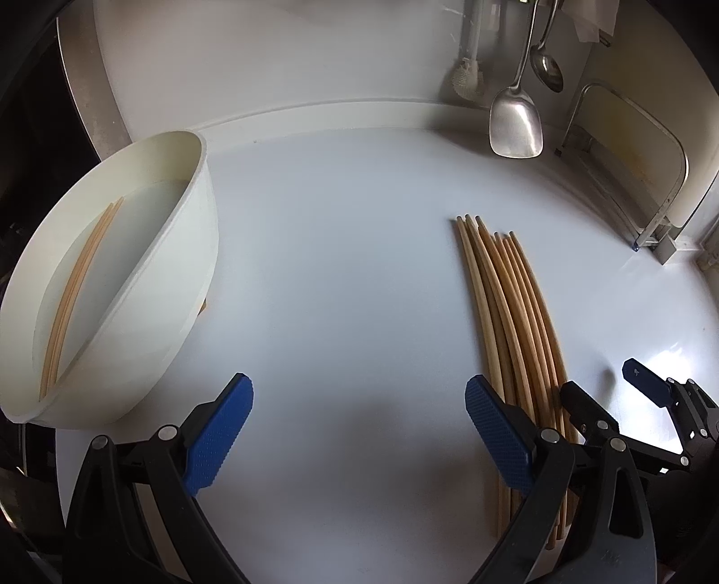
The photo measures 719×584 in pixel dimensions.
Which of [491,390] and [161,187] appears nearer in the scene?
[491,390]

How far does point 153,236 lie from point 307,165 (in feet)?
0.558

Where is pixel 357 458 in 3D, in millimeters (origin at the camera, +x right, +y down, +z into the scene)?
(-1, 84, 129)

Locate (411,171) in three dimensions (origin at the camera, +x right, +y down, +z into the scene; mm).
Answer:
(54, -132, 258)

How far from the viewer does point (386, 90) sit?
282 mm

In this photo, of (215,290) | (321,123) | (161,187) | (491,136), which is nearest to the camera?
(215,290)

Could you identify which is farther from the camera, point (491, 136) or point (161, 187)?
point (491, 136)

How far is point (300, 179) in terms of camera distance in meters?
0.252

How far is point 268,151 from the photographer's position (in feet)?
0.943

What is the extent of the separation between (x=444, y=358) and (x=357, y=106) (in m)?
0.316

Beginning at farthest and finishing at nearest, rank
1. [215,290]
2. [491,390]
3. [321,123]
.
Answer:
[321,123] → [215,290] → [491,390]

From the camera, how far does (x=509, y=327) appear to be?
6.20 inches

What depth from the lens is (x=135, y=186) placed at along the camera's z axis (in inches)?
8.67

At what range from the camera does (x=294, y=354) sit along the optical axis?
160mm

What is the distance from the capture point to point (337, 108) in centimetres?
28.9

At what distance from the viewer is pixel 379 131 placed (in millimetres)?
310

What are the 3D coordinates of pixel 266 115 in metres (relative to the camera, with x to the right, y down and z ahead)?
(-0.118, -0.235, 0.281)

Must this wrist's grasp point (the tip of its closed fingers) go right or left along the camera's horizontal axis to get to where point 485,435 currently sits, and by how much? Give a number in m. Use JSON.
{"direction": "right", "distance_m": 0.048}

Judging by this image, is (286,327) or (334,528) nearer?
(334,528)

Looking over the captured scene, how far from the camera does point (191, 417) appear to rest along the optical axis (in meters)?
0.074

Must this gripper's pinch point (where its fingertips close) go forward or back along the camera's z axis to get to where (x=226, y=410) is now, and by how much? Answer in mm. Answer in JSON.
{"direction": "back", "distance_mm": 46}

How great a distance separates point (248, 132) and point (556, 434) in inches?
16.02

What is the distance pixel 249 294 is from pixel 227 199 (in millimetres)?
125

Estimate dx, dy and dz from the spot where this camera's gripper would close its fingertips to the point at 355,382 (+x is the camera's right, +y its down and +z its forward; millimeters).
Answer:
(-2, 12, 21)

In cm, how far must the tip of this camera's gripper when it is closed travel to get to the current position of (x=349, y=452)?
4.6

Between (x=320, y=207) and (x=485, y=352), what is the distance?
0.174 metres

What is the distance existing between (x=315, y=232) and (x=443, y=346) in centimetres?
12.8
